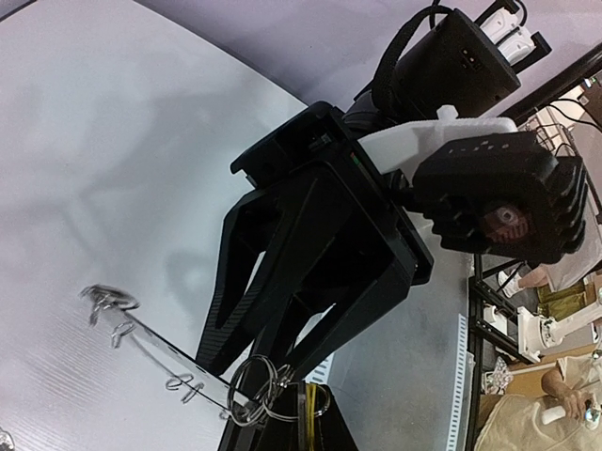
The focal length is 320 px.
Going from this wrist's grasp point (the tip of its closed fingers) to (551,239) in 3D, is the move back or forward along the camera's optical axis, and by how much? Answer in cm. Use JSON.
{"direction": "back", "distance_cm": 2.4}

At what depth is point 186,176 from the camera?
455 millimetres

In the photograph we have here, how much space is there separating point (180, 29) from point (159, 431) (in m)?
0.72

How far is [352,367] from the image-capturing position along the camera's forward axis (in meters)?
0.47

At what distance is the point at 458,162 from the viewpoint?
8.4 cm

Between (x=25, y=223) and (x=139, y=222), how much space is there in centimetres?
15.7

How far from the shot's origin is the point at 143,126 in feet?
1.46

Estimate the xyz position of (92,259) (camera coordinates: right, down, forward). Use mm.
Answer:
(-245, 40, 340)

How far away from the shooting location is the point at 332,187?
12.0 cm

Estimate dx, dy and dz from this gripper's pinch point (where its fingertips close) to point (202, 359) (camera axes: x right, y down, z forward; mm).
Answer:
(-35, -7, 12)

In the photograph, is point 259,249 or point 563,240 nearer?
point 563,240

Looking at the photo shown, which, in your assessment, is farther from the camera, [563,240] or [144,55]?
[144,55]

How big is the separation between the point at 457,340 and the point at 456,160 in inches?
27.14

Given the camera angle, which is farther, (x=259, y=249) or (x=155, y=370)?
(x=155, y=370)

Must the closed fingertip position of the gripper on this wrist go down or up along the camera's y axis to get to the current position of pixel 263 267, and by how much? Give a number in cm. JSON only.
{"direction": "up", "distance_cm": 4.0}

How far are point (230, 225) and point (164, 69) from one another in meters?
0.50

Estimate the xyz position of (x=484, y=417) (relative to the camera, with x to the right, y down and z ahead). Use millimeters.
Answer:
(531, 531, 679)

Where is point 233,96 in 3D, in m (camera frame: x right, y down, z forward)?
(-0.114, -0.247, 0.571)

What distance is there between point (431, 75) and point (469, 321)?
716 millimetres

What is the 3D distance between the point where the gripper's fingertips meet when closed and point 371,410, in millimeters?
449

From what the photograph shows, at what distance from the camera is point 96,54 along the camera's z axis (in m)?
0.44

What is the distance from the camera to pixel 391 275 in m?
0.13

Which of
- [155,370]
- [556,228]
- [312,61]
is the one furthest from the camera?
[312,61]

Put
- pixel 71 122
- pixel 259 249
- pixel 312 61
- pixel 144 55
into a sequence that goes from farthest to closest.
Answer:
1. pixel 312 61
2. pixel 144 55
3. pixel 71 122
4. pixel 259 249

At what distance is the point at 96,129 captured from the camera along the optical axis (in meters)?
0.40

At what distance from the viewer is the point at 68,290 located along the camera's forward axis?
310 mm

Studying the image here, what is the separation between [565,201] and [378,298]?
0.08 m
